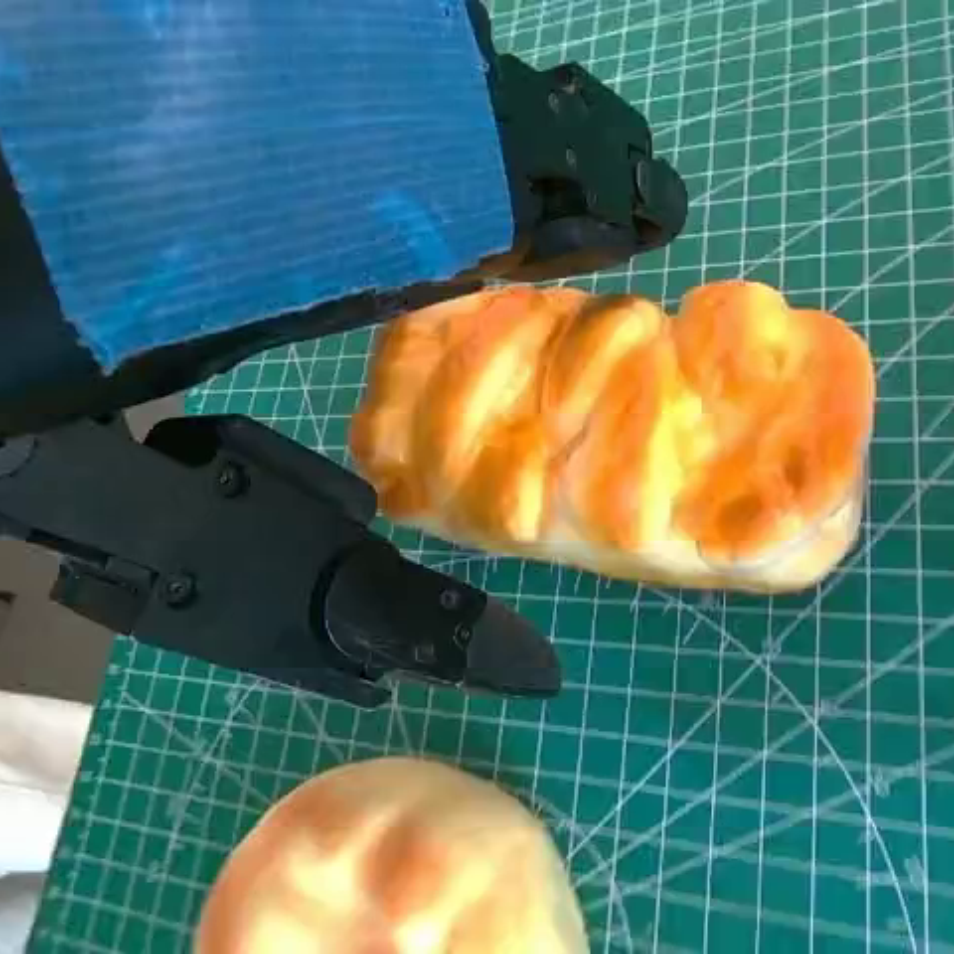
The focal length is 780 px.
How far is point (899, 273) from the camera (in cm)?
18.4
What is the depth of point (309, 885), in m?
0.137
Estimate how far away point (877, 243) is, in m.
0.189
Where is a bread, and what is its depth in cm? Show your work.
Position in the image: (390, 855)
Edges: (231, 855), (557, 855)
Apparent span = 557 - 231 = 326 px
True span ≈ 6.2 cm
Depth = focal length * true span / apparent span = 780 * 6.2 / 326 = 14.8 cm
